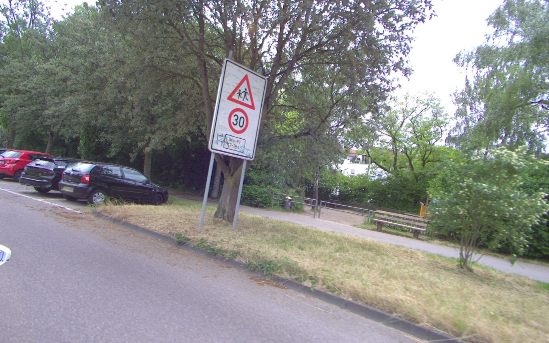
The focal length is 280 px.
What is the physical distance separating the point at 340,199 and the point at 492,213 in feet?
105

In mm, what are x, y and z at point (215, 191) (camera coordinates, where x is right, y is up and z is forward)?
(-3795, -775, 17736)

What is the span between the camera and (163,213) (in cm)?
821

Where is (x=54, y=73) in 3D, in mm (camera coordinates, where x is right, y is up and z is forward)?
(-13032, 6004, 16603)

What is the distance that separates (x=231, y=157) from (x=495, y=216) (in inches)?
234

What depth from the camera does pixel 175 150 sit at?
20866 millimetres

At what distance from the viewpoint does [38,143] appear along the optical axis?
104 ft

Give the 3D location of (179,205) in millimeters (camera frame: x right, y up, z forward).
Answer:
(-3953, -1054, 11533)

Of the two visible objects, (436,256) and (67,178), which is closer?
(436,256)

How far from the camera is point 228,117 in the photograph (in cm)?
633

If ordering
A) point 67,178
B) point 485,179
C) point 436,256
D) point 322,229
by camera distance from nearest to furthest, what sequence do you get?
point 485,179 → point 436,256 → point 67,178 → point 322,229

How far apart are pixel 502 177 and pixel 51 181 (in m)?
13.2

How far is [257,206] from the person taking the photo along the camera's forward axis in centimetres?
1637

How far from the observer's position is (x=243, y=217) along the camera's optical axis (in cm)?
1022

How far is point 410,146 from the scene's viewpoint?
91.9 feet

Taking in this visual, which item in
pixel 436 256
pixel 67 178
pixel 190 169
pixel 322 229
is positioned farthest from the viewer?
pixel 190 169

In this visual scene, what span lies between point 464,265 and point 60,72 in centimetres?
2165

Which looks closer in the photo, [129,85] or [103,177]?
[129,85]

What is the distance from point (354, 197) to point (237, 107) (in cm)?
3183

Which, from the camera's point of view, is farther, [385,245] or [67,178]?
[67,178]

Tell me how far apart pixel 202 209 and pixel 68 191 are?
14.4ft

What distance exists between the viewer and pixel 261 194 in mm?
16294

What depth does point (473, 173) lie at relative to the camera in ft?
20.6
